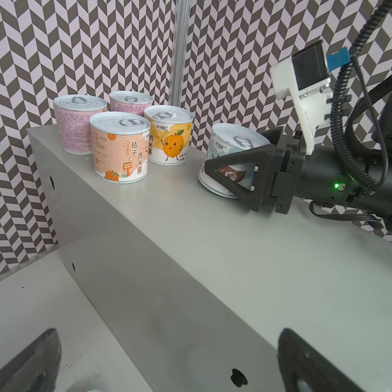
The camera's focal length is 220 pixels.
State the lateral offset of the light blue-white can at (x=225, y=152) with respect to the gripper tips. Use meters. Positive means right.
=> 0.07
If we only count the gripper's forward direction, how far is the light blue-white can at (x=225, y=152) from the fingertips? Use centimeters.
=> 20
